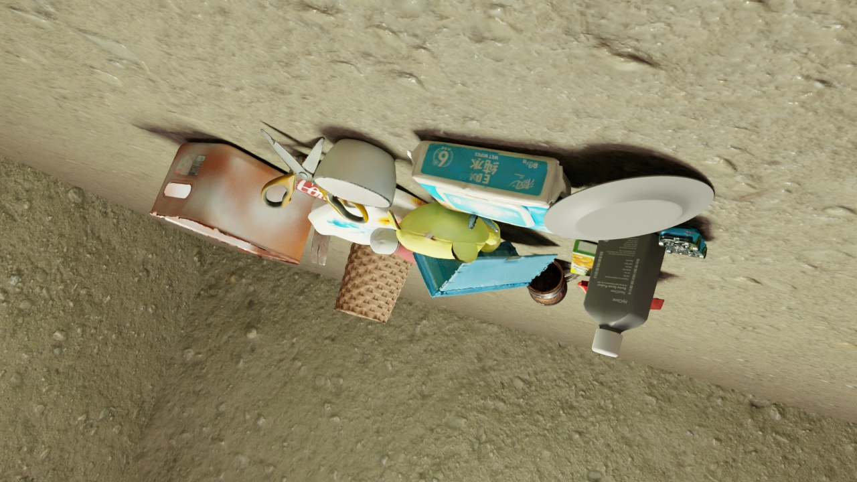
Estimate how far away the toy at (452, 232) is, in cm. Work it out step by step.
Edges: (388, 212), (500, 242)
Actual size ≈ 17.1 cm
Apparent size = sqrt((500 - 388)^2 + (242 - 212)^2) = 116 px
Focal length ≈ 610 px
Distance = focal length * actual size / apparent size = 610 * 17.1 / 116 = 89.9 cm
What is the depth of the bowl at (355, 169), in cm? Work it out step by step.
Edges: (316, 168), (395, 190)
Actual size ≈ 11.5 cm
Apparent size = sqrt((395 - 316)^2 + (190 - 168)^2) = 82 px
Distance = focal length * actual size / apparent size = 610 * 11.5 / 82 = 85.5 cm
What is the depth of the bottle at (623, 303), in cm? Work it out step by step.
Edges: (639, 236), (609, 356)
Actual size ≈ 17.3 cm
Apparent size = sqrt((639 - 609)^2 + (356 - 236)^2) = 124 px
Distance = focal length * actual size / apparent size = 610 * 17.3 / 124 = 85.1 cm
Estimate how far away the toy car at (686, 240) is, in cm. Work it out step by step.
Edges: (658, 238), (706, 245)
Actual size ≈ 6.1 cm
Apparent size = sqrt((706 - 658)^2 + (245 - 238)^2) = 49 px
Distance = focal length * actual size / apparent size = 610 * 6.1 / 49 = 75.9 cm
